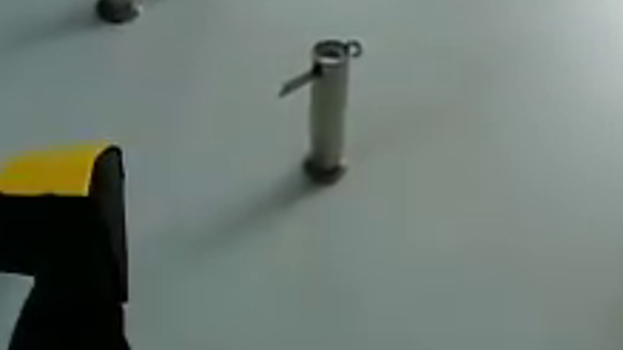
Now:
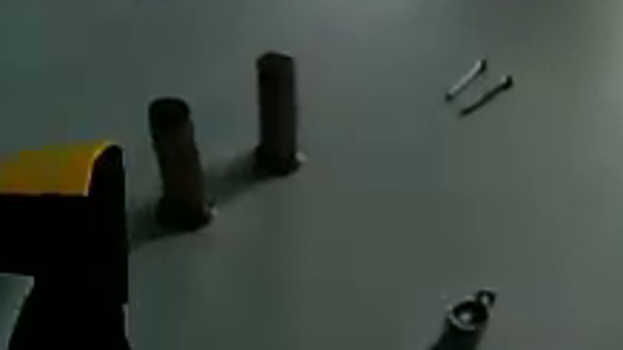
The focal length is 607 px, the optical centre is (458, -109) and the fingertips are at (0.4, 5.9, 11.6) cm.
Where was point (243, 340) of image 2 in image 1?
[147, 112]
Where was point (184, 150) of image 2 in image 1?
out of view
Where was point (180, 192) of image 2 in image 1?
out of view
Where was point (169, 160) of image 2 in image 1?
out of view
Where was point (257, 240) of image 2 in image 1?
[177, 33]
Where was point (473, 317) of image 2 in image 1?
[337, 54]
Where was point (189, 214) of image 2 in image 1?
[119, 9]
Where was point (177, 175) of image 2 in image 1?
out of view
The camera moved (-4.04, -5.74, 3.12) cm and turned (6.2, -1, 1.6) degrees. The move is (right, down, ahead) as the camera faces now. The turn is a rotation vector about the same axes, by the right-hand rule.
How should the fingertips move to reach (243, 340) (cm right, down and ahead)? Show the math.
In image 1: (147, 112)
Lens distortion: too large to triangulate
Depth by eye ~ 18.2 cm
Right of the camera ~ -8.6 cm
Down from the camera ~ 17.9 cm
From the fingertips = (right, down, depth) - fingertips = (-8.6, 17.9, 18.2) - (0.4, 5.9, 11.6) = (-9.0, 12.0, 6.6) cm
Between the fingers? no
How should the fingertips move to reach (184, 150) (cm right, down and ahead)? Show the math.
In image 1: out of view, so can't triangulate
Depth by eye ~ 22.3 cm
Right of the camera ~ -11.7 cm
Down from the camera ~ 11.0 cm
From the fingertips = (right, down, depth) - fingertips = (-11.7, 11.0, 22.3) - (0.4, 5.9, 11.6) = (-12.1, 5.1, 10.7) cm
Between the fingers? no
